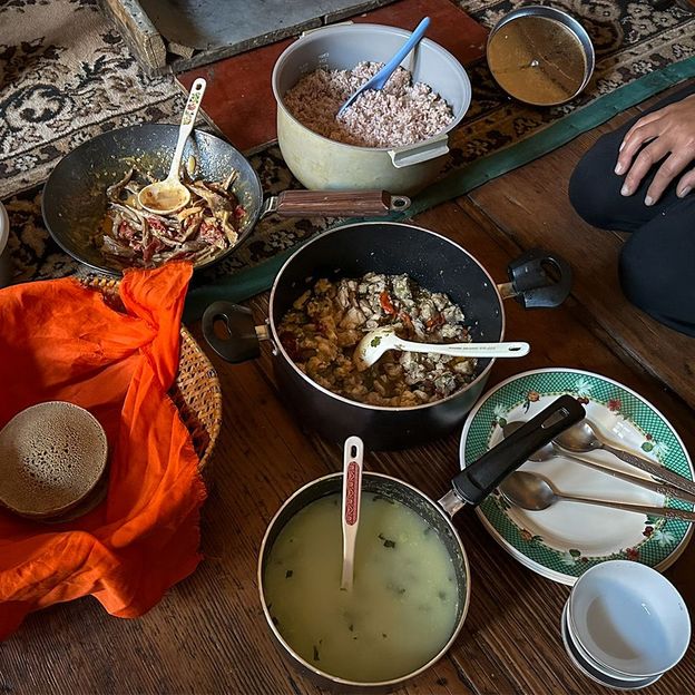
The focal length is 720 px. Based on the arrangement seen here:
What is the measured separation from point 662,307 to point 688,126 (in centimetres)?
27

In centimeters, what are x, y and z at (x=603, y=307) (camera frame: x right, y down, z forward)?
(38, -6, 107)

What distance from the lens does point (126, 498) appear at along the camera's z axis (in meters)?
0.80

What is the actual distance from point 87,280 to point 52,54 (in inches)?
28.3

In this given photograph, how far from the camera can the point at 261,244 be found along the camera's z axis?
3.65ft

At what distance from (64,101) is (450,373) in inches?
34.8

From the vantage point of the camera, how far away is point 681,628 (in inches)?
27.8

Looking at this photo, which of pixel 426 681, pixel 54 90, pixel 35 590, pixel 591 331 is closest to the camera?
pixel 35 590

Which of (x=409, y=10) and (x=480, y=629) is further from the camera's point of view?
(x=409, y=10)

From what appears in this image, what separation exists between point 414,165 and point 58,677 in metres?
0.79

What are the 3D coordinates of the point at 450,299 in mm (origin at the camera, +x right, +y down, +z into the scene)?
(137, -65, 958)

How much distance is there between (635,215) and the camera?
112 cm

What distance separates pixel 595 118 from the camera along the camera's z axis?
1313 mm

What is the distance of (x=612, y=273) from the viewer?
111 centimetres

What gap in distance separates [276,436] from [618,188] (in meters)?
0.65

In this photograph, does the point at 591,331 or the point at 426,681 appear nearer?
the point at 426,681

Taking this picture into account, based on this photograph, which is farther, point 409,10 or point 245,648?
point 409,10

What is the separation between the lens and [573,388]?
0.91 m

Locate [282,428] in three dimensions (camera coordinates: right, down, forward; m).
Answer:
(-0.08, 0.10, 0.92)

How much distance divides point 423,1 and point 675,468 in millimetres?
1118

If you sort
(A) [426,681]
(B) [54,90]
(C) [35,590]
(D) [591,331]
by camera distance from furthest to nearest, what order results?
1. (B) [54,90]
2. (D) [591,331]
3. (A) [426,681]
4. (C) [35,590]

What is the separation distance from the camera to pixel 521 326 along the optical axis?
1.03 m

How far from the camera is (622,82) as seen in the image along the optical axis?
1385mm
